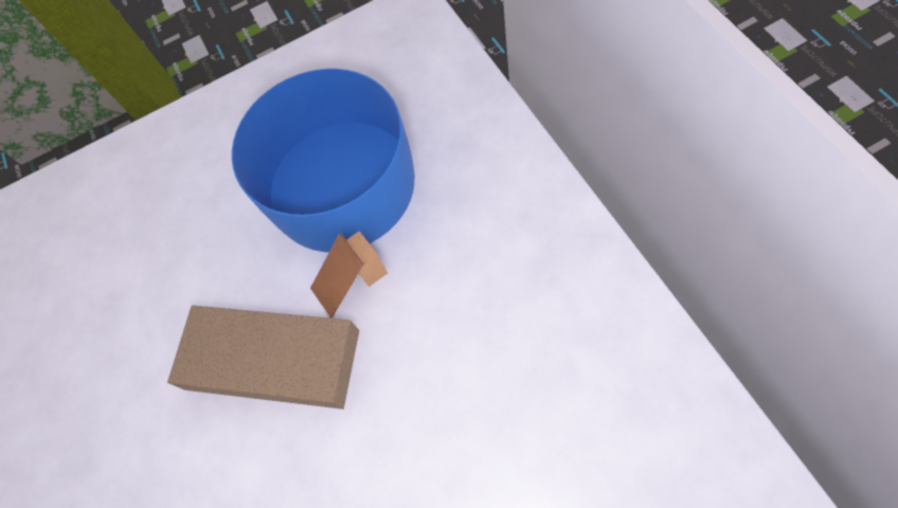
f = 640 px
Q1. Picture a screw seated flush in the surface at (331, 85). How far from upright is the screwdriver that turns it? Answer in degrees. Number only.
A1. 89

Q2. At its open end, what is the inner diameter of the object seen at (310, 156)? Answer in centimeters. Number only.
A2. 23

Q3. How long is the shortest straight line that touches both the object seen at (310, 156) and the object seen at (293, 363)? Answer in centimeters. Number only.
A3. 11

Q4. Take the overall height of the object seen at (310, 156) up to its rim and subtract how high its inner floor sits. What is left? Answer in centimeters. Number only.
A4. 12

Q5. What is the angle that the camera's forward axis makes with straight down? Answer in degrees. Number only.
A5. 25

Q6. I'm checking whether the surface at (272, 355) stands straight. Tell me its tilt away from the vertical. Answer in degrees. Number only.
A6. 90

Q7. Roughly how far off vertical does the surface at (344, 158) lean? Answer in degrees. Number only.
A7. 90

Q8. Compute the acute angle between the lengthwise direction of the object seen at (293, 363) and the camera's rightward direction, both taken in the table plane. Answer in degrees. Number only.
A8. 8

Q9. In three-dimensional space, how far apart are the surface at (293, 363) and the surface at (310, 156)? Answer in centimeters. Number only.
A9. 34

